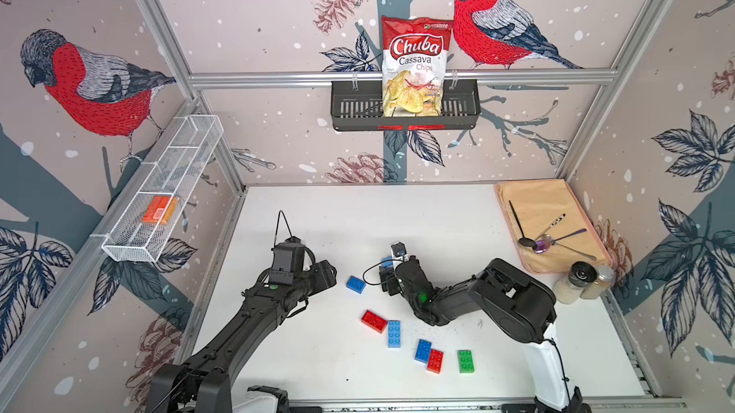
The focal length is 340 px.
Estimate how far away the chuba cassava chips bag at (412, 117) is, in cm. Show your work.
Actual size ≈ 14.8 cm
Edges: (385, 117), (440, 117)
Size in the image = 440 - 385 = 55 px
Distance = focal length · actual size / size in the image = 340 · 14.8 / 55 = 91.5 cm
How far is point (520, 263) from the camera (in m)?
1.021
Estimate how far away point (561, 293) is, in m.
0.909
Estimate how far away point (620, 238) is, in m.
0.975
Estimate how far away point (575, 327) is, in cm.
91.9
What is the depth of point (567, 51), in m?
0.932
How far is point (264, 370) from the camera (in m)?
0.852
